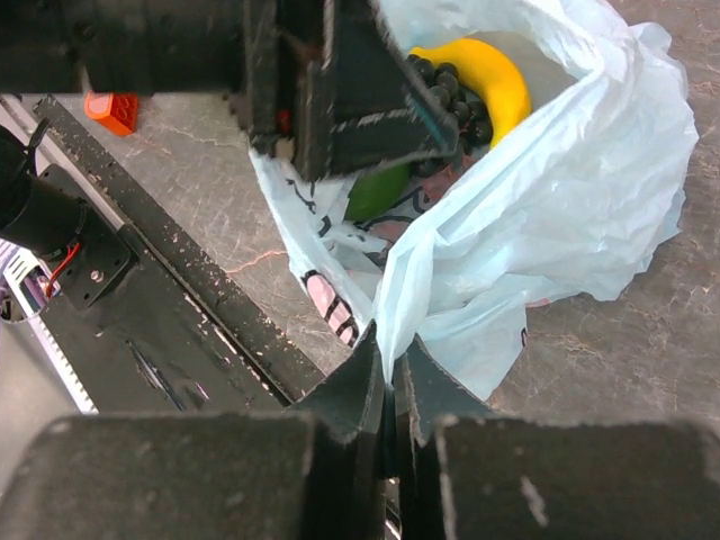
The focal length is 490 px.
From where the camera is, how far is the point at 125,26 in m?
0.169

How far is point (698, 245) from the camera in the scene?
0.280 metres

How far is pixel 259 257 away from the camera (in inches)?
16.00

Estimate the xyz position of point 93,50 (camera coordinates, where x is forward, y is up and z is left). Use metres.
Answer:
(0.170, 0.074, 0.089)

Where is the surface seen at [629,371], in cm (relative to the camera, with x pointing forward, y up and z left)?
(27.1, -5.9, -15.7)

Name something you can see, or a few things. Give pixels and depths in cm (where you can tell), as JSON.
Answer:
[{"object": "bag", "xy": [564, 191]}, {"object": "green fruit", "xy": [377, 191], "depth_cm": 33.5}, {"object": "grapes", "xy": [446, 96]}, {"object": "banana", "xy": [489, 70]}]

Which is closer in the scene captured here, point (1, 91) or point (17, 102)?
point (1, 91)

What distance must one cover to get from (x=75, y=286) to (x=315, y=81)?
1.263 ft

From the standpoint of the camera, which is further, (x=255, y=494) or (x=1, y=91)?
(x=1, y=91)

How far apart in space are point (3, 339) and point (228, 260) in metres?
0.252

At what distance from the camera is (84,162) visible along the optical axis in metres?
0.556

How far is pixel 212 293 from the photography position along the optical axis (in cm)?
41.6

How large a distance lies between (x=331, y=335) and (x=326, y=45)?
0.221 metres

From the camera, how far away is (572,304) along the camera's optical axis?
0.969ft

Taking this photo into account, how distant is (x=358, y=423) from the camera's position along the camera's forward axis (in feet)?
0.235

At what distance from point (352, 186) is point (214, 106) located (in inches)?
10.42

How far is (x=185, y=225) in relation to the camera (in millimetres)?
453
